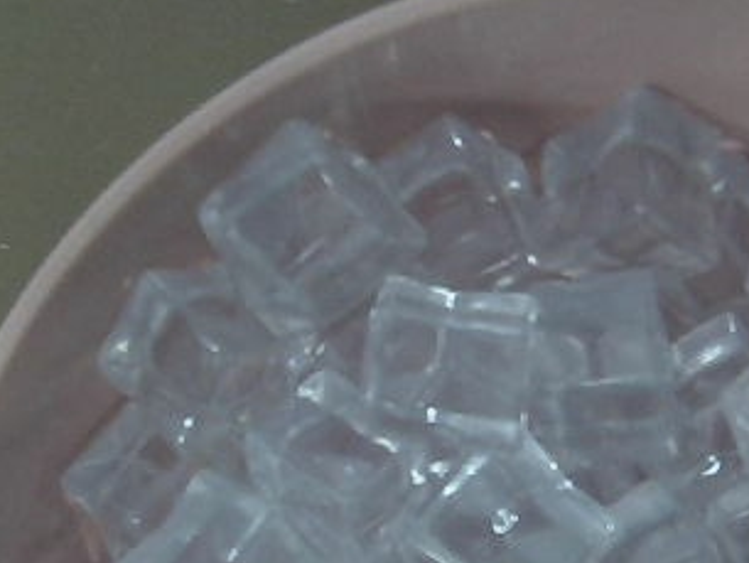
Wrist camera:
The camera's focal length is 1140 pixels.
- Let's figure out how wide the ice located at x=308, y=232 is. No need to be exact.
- 1 inch
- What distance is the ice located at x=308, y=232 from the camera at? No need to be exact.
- 6 inches
